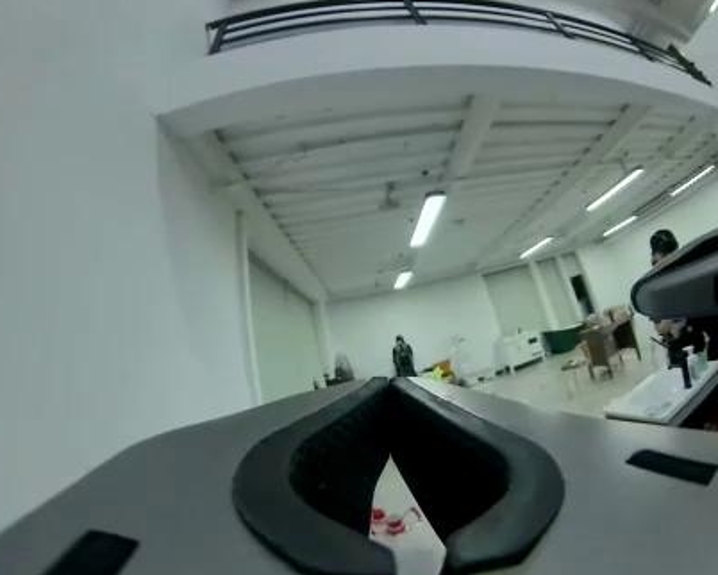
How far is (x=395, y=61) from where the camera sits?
3.539 ft

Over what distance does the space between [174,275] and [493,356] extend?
6258 mm

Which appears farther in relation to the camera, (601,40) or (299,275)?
(299,275)

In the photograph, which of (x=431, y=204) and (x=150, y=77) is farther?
(x=431, y=204)

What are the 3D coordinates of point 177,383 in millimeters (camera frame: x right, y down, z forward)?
(-835, 460, 1132)

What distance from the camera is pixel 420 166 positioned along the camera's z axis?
7.663 feet

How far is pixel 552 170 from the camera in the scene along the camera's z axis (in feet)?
8.604

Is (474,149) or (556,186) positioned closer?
(474,149)

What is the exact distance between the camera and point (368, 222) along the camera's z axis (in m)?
3.294

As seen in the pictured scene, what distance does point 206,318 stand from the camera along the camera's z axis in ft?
4.957

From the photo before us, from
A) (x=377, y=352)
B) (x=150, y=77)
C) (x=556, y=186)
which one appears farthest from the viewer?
(x=377, y=352)

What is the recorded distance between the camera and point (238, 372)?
1.782 m

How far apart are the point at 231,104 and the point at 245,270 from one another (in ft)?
4.240

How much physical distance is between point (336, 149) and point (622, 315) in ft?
15.113

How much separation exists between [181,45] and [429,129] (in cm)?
191.0

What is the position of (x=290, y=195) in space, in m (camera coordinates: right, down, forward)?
(-0.674, -0.873, 2.472)

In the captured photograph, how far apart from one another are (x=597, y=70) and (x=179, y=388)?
3.144 m

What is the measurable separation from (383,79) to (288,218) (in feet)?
6.535

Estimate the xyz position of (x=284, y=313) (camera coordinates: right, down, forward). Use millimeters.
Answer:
(-1056, 381, 3847)

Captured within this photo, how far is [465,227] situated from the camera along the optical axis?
3.932 m

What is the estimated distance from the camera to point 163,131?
115.0 centimetres

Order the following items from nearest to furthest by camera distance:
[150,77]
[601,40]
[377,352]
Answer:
[150,77], [601,40], [377,352]

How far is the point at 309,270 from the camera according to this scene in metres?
4.591
